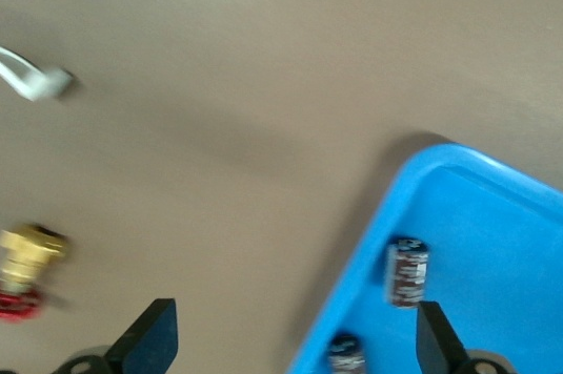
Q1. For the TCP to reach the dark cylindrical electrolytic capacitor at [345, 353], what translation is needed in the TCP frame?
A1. 0.028 metres to the right, then 0.097 metres down, then 0.147 metres forward.

